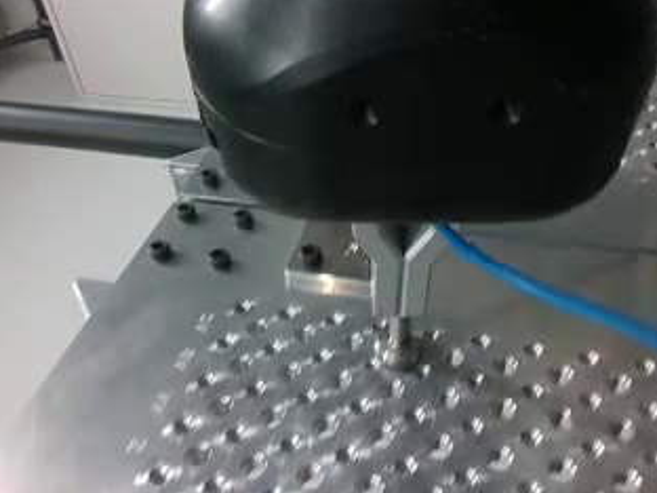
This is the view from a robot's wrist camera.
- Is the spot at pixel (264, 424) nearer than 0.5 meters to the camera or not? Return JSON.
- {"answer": true}
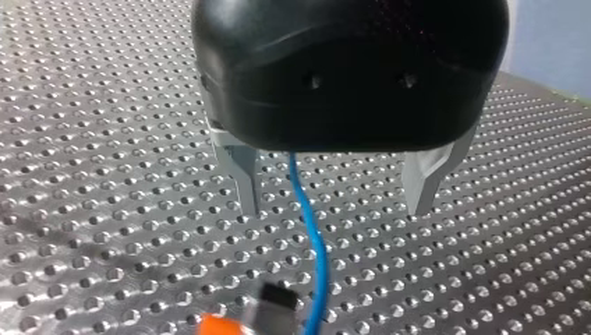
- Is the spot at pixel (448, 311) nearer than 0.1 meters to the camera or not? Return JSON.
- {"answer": false}
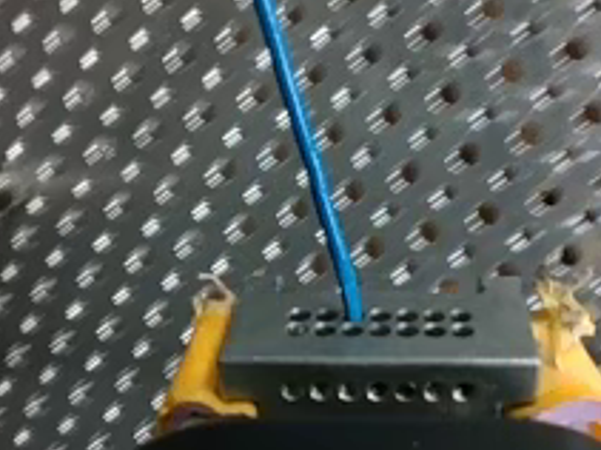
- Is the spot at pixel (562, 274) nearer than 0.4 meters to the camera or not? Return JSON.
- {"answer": true}
